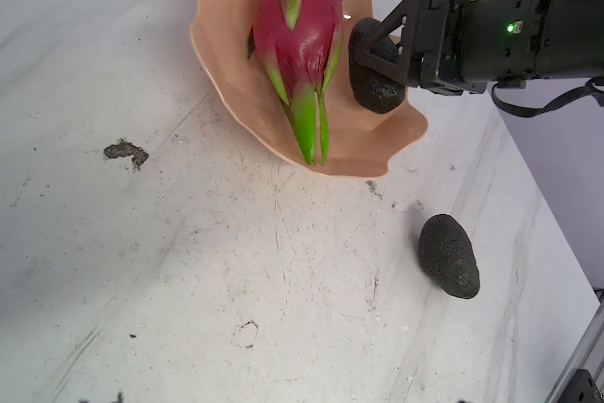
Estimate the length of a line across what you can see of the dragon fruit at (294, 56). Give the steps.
Physical size ≈ 7.7 cm
Opposite edges: (253, 51), (338, 62)
Apparent size = √((338 − 253)² + (62 − 51)²) = 86 px
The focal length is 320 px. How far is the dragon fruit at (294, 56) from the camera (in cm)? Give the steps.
Depth = focal length × physical size / apparent size = 320 × 7.7 / 86 = 28.7 cm
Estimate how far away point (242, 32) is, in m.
0.300
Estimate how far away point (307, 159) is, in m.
0.285
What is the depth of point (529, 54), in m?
0.219
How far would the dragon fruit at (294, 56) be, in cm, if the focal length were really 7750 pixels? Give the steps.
Depth = focal length × physical size / apparent size = 7750 × 7.7 / 86 = 693.9 cm
